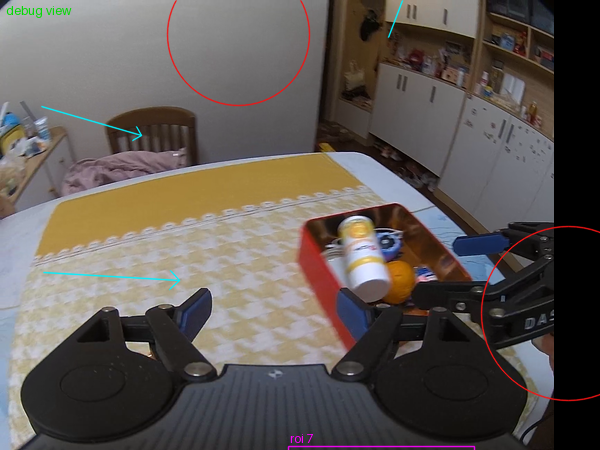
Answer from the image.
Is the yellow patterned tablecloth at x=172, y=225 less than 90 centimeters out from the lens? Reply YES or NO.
YES
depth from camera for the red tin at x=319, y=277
around 30.0 centimeters
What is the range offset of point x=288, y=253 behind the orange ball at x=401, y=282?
around 10.4 centimeters
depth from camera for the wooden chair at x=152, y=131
around 99.3 centimeters
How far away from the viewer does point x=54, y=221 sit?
around 39.8 centimeters
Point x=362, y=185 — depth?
around 53.5 centimeters
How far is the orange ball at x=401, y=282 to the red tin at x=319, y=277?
around 9.9 centimeters
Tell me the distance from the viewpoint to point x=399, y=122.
around 208.1 centimeters
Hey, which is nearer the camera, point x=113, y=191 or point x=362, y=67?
point x=113, y=191
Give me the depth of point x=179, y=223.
around 41.2 centimeters
